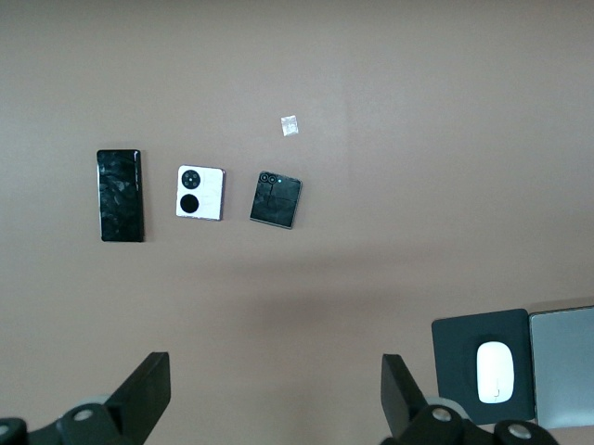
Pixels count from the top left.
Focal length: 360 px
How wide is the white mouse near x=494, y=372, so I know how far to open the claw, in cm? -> Around 6.0 cm
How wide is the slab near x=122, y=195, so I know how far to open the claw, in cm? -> Around 7.6 cm
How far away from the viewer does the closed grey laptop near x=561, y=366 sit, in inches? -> Around 23.9 in
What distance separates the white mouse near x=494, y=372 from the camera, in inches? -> Around 24.0 in
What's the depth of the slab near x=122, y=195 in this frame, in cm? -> Around 60.7 cm
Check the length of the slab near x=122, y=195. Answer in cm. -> Around 15.4 cm
